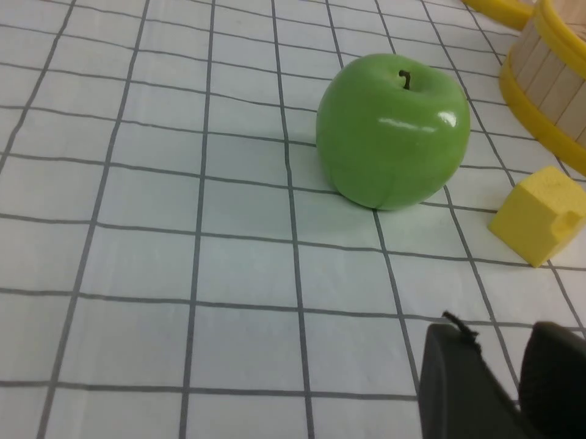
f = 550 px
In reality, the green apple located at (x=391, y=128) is 8 centimeters wide.
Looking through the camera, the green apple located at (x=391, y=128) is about 25 centimeters away.
